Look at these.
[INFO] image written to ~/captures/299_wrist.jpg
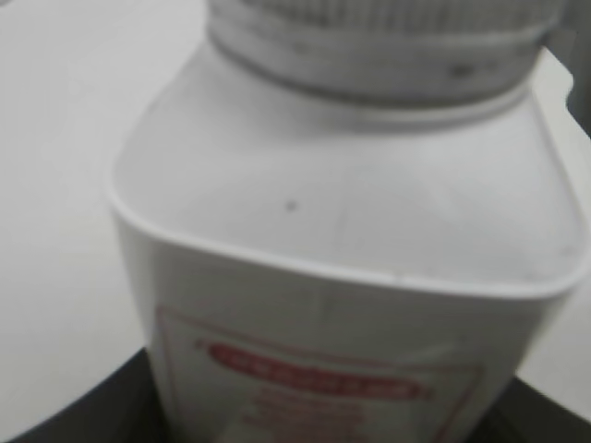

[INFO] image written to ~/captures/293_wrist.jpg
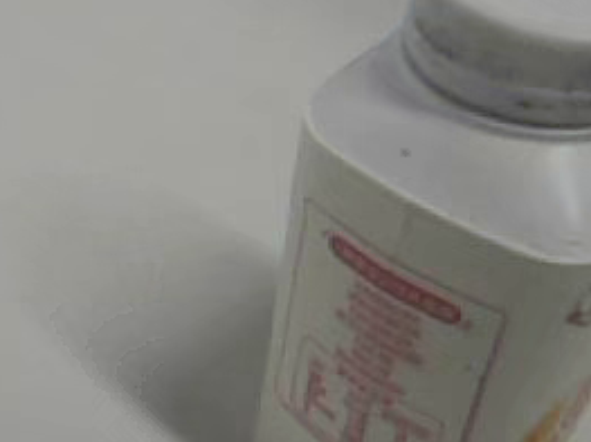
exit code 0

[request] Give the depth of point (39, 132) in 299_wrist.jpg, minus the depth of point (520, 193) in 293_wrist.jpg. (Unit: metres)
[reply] 0.14m.
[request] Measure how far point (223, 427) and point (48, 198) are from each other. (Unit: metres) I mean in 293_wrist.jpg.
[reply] Approx. 0.08m.
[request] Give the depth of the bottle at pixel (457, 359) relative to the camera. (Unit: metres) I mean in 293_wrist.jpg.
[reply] Approx. 0.18m.
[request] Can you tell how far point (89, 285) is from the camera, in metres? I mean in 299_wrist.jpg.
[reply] Approx. 0.21m.
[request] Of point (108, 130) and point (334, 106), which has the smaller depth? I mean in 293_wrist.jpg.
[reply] Point (334, 106).
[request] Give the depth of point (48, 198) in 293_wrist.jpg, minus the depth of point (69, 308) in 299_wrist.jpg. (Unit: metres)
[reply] 0.09m.
